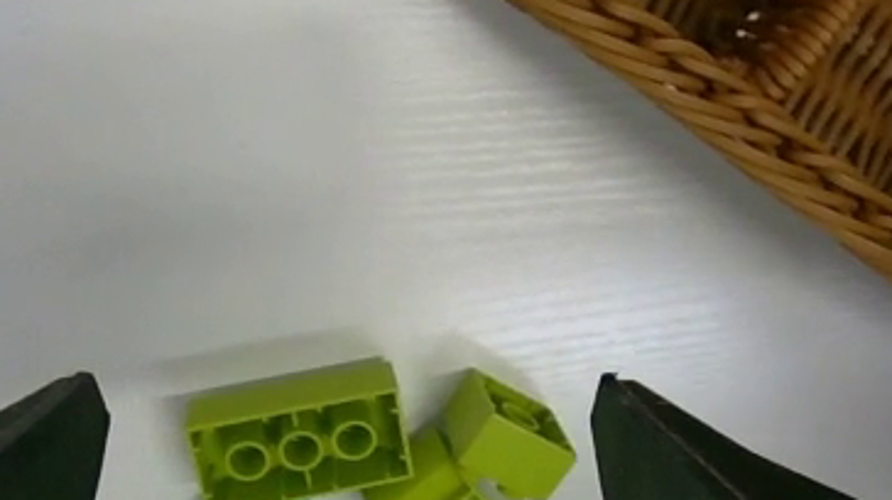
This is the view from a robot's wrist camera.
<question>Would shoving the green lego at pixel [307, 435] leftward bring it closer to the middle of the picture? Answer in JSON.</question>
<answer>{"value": "no"}</answer>
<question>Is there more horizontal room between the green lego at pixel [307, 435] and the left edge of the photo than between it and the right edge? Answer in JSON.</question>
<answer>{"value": "no"}</answer>
